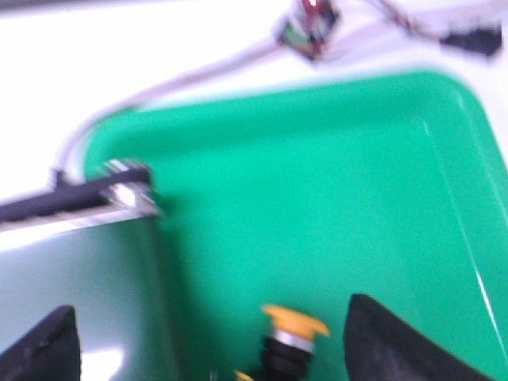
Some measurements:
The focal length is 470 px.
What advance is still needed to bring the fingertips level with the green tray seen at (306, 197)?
Estimated 19.7 cm.
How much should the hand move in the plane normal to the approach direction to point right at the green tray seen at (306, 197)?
Shift 6.0 cm to the right and 3.3 cm down.
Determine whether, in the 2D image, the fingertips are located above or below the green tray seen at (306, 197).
The fingertips appear below the green tray seen at (306, 197) in the 2D image.
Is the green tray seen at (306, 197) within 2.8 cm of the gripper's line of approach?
No
